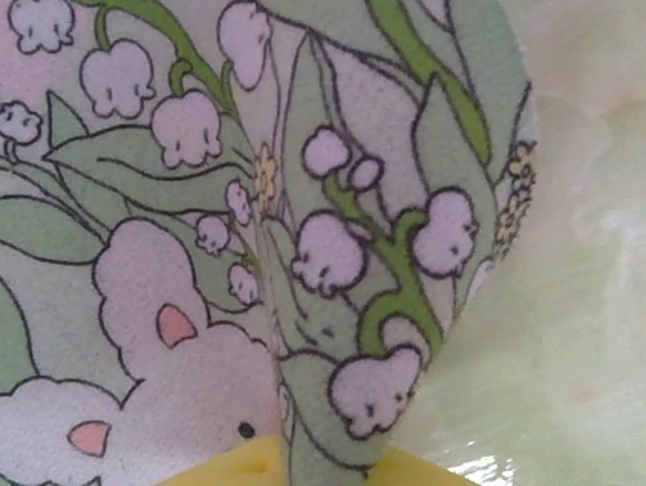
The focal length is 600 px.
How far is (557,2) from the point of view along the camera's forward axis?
94mm

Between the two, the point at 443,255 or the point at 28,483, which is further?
the point at 28,483

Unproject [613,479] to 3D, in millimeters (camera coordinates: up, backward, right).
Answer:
(-43, -112, 53)

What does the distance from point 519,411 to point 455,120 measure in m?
0.07

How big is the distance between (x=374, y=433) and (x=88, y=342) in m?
0.05

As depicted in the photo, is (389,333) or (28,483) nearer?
(389,333)

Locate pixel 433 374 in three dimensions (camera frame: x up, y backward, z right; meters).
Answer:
(-0.023, -0.103, 0.019)

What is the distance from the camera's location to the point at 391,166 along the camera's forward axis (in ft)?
0.20

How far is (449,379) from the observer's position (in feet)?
0.34

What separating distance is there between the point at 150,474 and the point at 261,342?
0.03 metres

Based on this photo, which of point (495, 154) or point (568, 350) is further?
point (568, 350)

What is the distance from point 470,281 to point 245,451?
0.135 ft

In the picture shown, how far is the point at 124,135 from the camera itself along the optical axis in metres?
0.09

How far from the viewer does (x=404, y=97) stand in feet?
0.20

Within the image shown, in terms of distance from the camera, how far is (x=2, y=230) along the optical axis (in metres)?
0.09

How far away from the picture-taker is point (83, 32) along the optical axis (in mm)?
88

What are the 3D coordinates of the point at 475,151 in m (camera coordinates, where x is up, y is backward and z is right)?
(0.010, -0.063, 0.016)

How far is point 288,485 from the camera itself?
0.236 ft

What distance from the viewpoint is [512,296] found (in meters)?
0.10

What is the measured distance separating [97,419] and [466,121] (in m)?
0.08

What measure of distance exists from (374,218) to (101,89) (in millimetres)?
52
